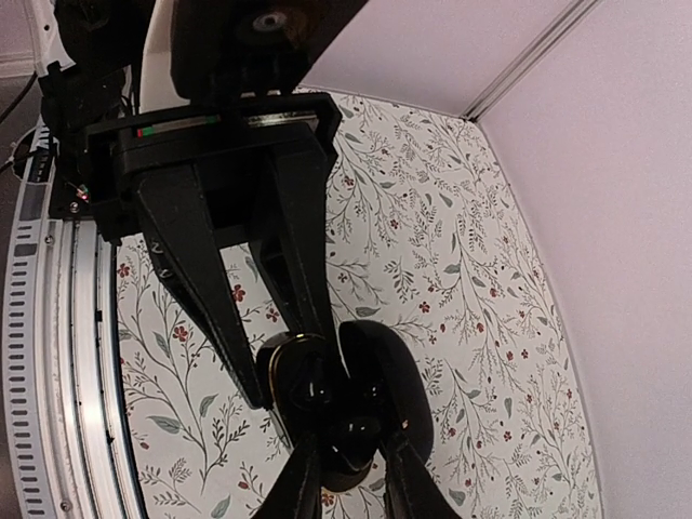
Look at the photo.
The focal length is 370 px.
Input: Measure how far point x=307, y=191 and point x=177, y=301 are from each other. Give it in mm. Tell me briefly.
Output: Going straight from point x=307, y=191 to point x=177, y=301 covers 67 mm.
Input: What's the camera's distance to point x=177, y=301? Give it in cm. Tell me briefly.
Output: Looking through the camera, point x=177, y=301 is about 13 cm away.
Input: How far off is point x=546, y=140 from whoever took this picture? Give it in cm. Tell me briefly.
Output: The z-distance from the camera to point x=546, y=140 is 65 cm.
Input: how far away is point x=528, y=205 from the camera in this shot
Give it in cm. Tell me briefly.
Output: Looking through the camera, point x=528, y=205 is about 71 cm away.
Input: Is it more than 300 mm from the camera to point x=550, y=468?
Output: Yep.
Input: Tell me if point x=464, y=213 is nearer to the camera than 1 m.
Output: Yep.
